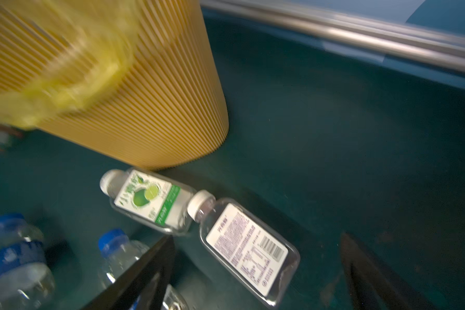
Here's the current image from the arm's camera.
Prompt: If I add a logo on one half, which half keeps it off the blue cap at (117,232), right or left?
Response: right

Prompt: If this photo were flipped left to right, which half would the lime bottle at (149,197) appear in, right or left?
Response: right

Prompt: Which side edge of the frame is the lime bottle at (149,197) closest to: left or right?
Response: left

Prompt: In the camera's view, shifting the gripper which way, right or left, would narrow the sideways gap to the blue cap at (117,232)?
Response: left

